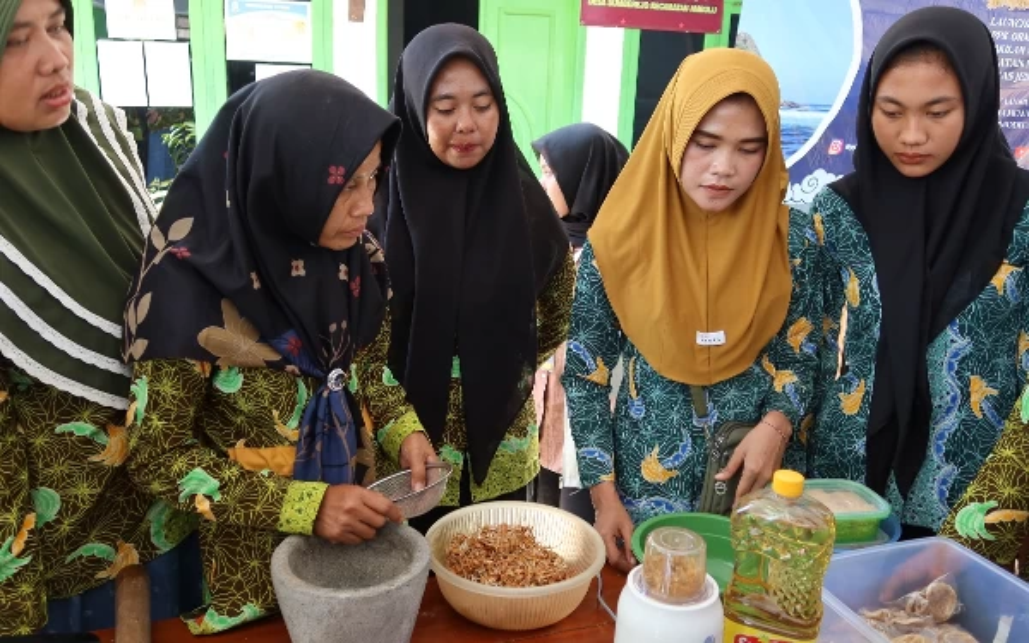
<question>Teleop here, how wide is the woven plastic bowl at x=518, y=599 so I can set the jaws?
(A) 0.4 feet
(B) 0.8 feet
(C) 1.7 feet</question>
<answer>(B)</answer>
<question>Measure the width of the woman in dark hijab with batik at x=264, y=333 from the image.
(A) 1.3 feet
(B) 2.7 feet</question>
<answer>(A)</answer>
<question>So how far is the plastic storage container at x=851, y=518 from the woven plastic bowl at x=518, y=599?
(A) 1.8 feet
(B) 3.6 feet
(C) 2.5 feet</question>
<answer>(A)</answer>
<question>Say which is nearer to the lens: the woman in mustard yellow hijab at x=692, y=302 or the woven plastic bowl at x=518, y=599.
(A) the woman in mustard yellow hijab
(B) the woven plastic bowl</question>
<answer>(B)</answer>
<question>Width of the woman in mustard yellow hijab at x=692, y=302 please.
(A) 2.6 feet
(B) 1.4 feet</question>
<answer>(B)</answer>
